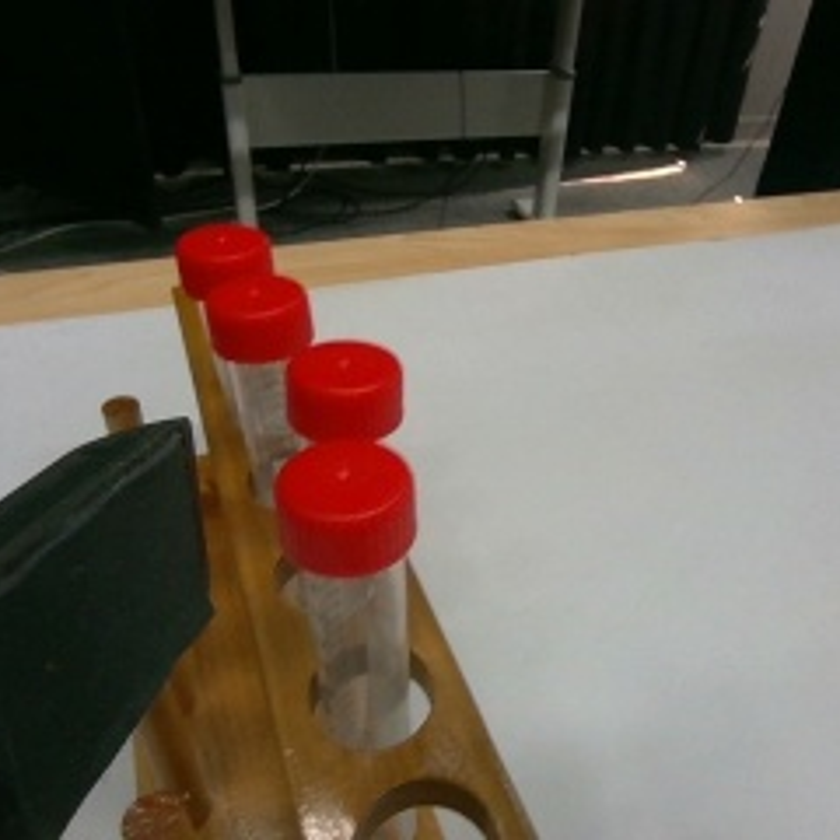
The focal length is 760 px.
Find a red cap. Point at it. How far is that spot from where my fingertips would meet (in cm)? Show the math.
Where the fingertips would meet: pixel (569, 471), depth ≈ 11.4 cm
Red cap: pixel (348, 488), depth ≈ 11.1 cm
Forward = object depth - fingertip depth = 11.1 - 11.4 = -0.3 cm
Right of the fingertips ≈ -3.2 cm
Down from the fingertips ≈ 0.2 cm
Straight-line distance = sqrt(forward^2 + right^2 + down^2) = sqrt((-0.3)^2 + (-3.2)^2 + 0.2^2) = 3.2 cm
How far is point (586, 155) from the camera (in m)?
2.477
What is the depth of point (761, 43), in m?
2.507
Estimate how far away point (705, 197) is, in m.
2.322
